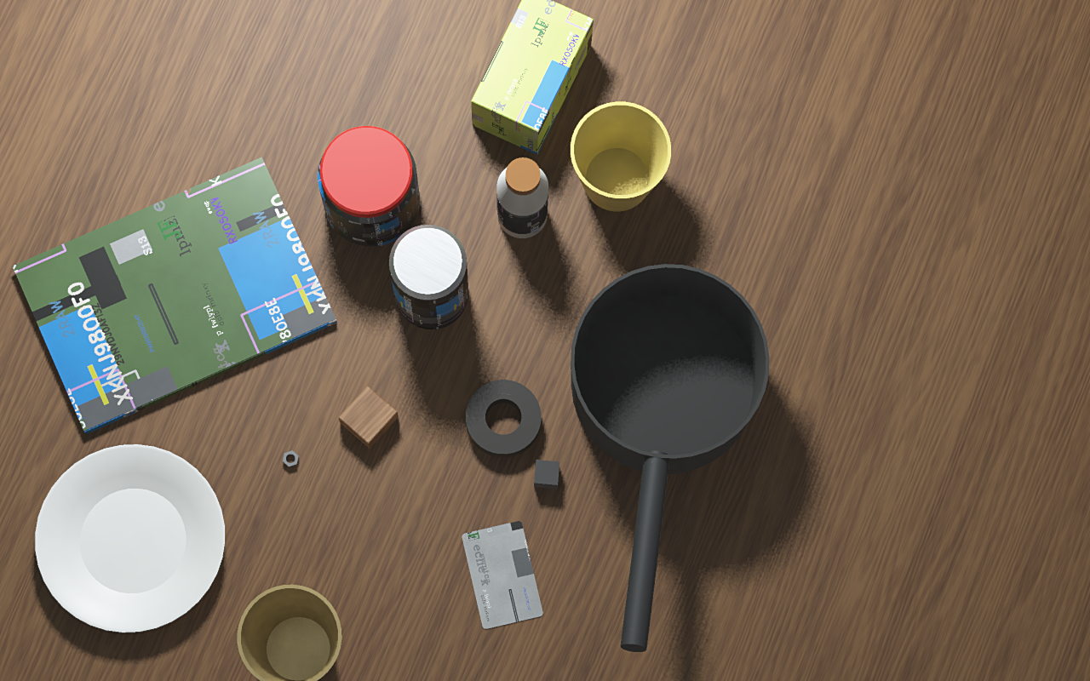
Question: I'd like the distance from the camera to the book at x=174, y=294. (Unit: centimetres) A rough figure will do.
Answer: 239 cm.

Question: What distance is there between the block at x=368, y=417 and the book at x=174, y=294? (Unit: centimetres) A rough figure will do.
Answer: 21 cm.

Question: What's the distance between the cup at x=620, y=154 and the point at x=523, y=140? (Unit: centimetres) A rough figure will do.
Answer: 9 cm.

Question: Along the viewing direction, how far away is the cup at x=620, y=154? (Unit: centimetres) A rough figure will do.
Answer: 243 cm.

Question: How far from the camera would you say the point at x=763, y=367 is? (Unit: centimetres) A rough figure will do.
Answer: 232 cm.

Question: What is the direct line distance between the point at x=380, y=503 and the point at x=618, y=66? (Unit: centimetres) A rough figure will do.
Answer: 46 cm.

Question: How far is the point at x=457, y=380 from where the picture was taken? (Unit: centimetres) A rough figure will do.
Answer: 239 cm.

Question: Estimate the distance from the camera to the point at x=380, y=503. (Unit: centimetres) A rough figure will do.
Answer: 237 cm.

